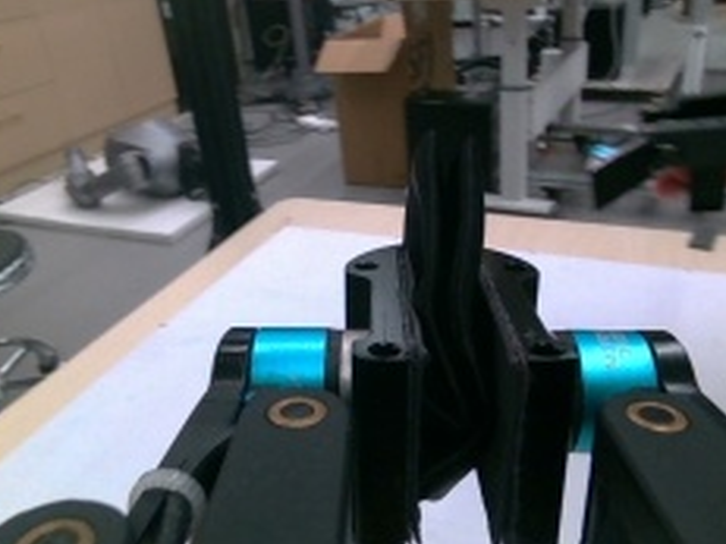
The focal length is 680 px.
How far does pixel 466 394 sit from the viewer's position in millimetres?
94

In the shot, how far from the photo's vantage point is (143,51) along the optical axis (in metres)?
3.350

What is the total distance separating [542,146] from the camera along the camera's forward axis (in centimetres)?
260.9

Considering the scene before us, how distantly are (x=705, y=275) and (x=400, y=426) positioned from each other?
21.37 inches

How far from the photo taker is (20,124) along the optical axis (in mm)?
2818

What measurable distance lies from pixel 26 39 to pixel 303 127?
1215mm

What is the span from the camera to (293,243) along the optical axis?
0.667 metres

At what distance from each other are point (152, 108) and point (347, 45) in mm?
1543

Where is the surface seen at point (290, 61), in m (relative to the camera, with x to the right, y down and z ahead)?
(-0.393, -1.147, 3.722)

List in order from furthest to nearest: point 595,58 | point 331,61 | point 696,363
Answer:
point 595,58 > point 331,61 > point 696,363

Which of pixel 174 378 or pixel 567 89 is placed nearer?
pixel 174 378

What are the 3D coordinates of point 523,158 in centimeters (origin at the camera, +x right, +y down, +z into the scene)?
(49.5, -34.9, 210.2)

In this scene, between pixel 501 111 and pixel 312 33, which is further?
pixel 312 33

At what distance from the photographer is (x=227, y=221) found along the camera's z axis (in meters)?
1.551

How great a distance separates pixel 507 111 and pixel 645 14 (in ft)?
5.820

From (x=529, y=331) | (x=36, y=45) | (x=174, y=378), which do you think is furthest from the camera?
(x=36, y=45)

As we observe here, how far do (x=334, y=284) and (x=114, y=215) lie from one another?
6.704 feet

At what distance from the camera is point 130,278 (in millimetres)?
2051

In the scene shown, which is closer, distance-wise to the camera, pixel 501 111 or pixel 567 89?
pixel 501 111

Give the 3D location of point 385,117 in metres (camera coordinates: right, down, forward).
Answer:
(0.075, -0.523, 2.321)

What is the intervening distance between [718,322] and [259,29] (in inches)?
140.16

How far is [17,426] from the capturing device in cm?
46.7

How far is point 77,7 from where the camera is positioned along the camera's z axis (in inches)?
117.80
